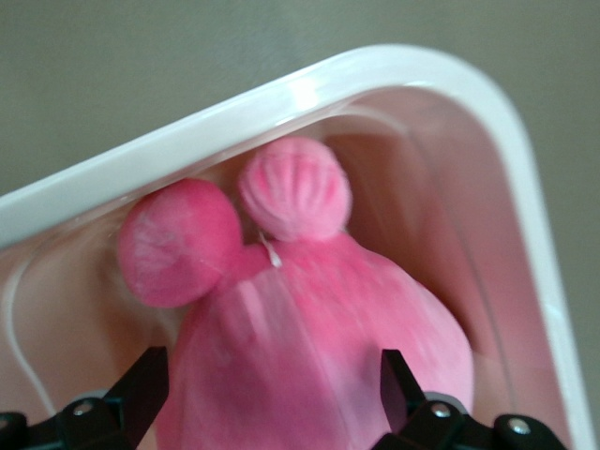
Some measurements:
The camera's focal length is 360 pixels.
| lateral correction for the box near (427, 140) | right |
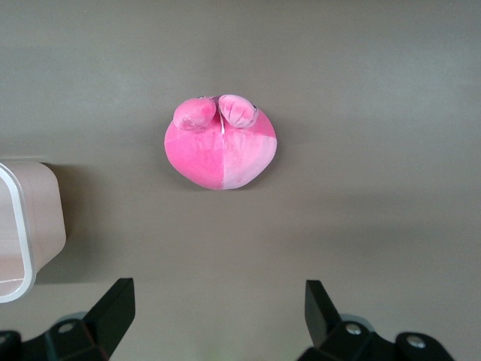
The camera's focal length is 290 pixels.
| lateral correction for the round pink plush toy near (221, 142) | left |
